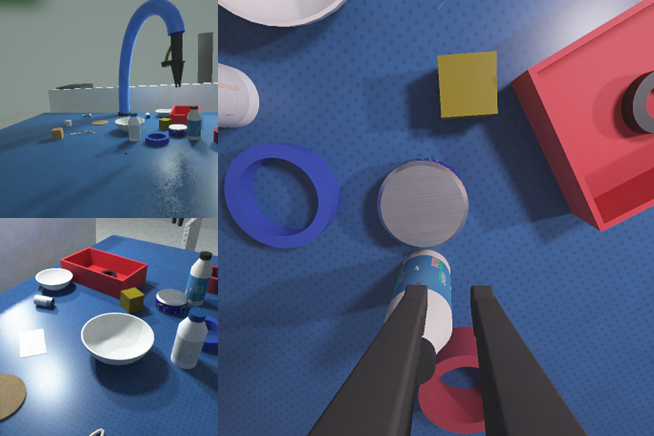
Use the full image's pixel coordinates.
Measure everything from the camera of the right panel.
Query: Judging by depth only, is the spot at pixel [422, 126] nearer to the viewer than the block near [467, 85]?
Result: no
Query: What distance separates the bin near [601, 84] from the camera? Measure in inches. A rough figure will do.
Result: It's roughly 11 inches from the lens.
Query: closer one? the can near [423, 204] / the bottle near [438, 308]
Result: I'd say the bottle.
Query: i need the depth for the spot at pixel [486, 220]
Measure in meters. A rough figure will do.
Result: 0.32 meters, roughly.
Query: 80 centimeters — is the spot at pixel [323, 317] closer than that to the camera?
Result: yes
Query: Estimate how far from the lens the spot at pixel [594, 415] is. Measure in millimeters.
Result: Depth: 386 millimeters.
